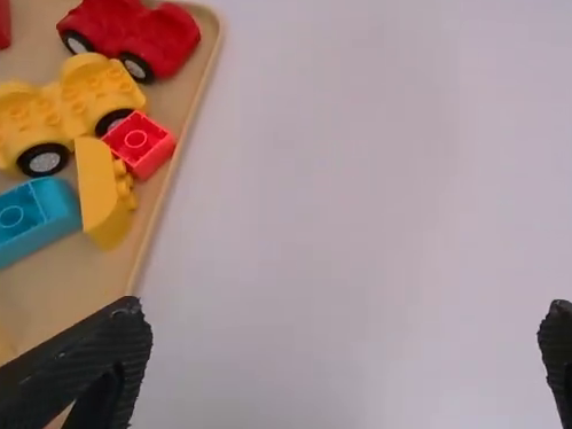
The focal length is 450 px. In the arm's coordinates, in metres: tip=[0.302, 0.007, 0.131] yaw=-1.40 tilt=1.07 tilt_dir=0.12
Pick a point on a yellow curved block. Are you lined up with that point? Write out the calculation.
Yellow curved block: at (103, 190)
Spot straight below the gripper: (315, 413)
Gap right in the image: about -0.124 m
Gap up in the image: about 0.106 m
Image right, in the arm's axes = (cos(yaw), sin(yaw)) = (cos(-1.40), sin(-1.40)) = (0.170, -0.985)
Image up, in the arm's axes = (-sin(yaw), cos(yaw)) = (0.985, 0.170)
Move = gap right * image right + gap up * image up = -0.124 * (0.170, -0.985) + 0.106 * (0.985, 0.170) = (0.083, 0.140) m
Goal = tip + move = (0.302, 0.007) + (0.083, 0.140) = (0.385, 0.147) m
Distance to move = sqrt(0.083^2 + 0.140^2) = 0.163 m
Lined up (within 0.02 m)? 0.163 >= 0.02, so no
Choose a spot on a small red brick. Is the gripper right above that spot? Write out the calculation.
Small red brick: at (138, 145)
Spot straight below the gripper: (315, 413)
Gap right in the image: about -0.119 m
Gap up in the image: about 0.149 m
Image right, in the arm's axes = (cos(yaw), sin(yaw)) = (cos(-1.40), sin(-1.40)) = (0.170, -0.985)
Image up, in the arm's axes = (-sin(yaw), cos(yaw)) = (0.985, 0.170)
Move = gap right * image right + gap up * image up = -0.119 * (0.170, -0.985) + 0.149 * (0.985, 0.170) = (0.127, 0.143) m
Goal = tip + move = (0.302, 0.007) + (0.127, 0.143) = (0.429, 0.150) m
Distance to move = sqrt(0.127^2 + 0.143^2) = 0.191 m
Lined up (within 0.02 m)? 0.191 >= 0.02, so no
